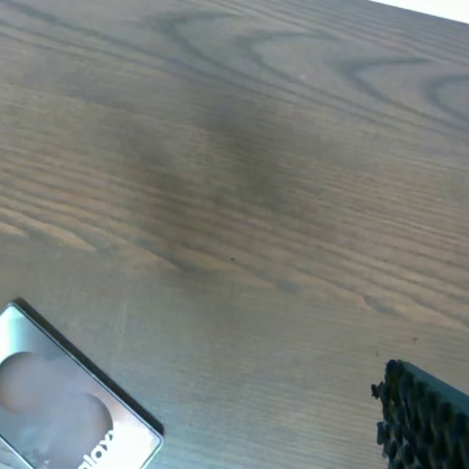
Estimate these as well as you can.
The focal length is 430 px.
Query: How far from the camera would you say the phone is (m)? Just the number.
Result: 0.318
Query: lateral/vertical alignment correction for the phone
Answer in m. Just the number. Count left and up as positive.
Result: [+0.093, -0.194]
